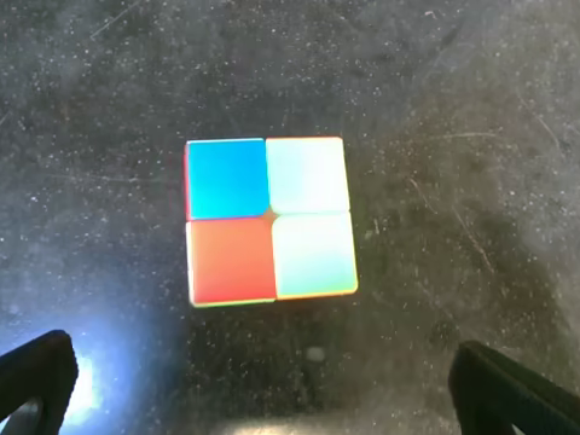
Is it the case that the cube @ (264, 225) lies farther from the camera than point (4, 104)? -> no
Distance from camera: which is greater, point (376, 384) or point (545, 195)? -> point (545, 195)
depth check: point (222, 67) beyond point (7, 343)? -> yes
camera to point (336, 117) distance pls
Give it in inches. -> approximately 7.1 inches
Can you tell how far point (489, 277) is from the camera? Give it in inches. -> approximately 7.0 inches
Estimate the distance that separates the cube @ (264, 225) and point (4, 104). Give it in inches. -> approximately 5.1 inches
